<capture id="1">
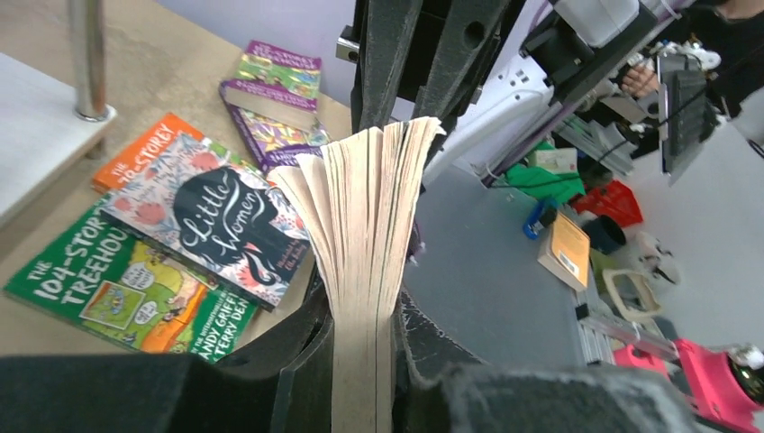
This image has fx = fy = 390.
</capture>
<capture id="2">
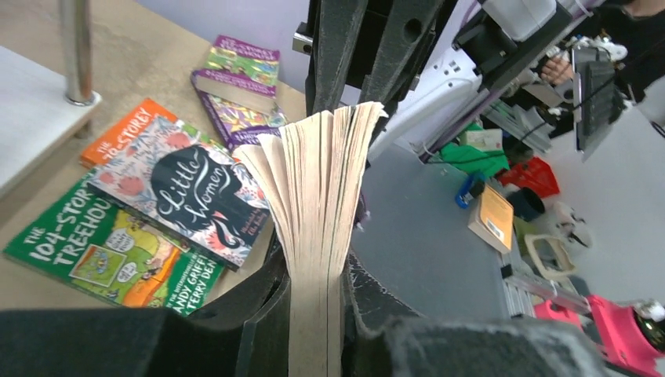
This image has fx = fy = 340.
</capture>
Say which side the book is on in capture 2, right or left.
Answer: Left.
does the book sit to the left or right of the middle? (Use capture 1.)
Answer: Left.
